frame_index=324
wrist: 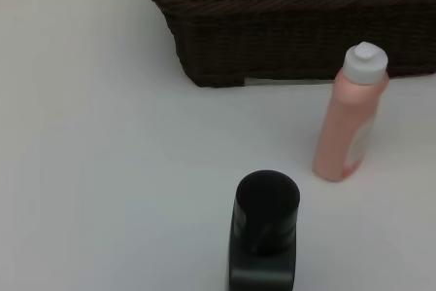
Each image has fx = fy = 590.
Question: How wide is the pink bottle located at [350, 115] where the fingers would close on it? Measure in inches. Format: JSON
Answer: {"value_in": 1.3}

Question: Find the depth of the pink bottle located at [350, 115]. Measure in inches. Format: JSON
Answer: {"value_in": 15.9}

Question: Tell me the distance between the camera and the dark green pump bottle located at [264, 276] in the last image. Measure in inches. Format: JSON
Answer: {"value_in": 11.5}

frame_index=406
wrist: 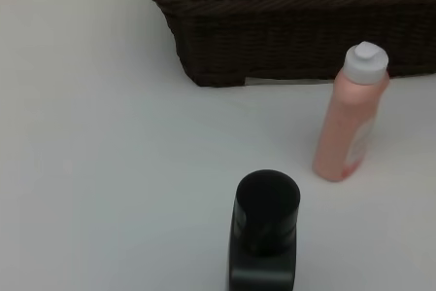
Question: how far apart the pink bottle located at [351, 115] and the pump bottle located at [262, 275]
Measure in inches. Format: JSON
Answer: {"value_in": 6.5}

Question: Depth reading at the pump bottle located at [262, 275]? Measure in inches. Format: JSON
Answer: {"value_in": 11.5}

